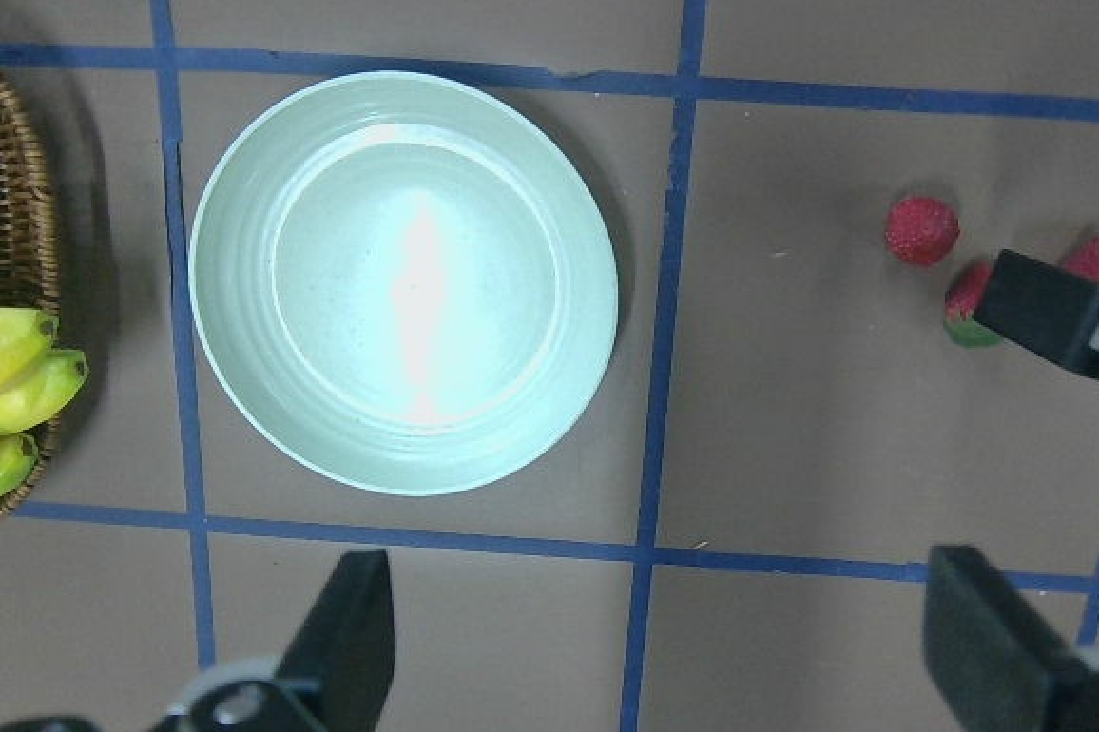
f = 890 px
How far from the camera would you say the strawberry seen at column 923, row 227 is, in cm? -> 38.7 cm
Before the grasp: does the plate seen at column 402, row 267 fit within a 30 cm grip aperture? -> yes
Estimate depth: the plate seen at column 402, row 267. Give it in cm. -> 41.7 cm
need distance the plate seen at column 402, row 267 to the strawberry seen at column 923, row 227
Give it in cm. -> 23.5 cm
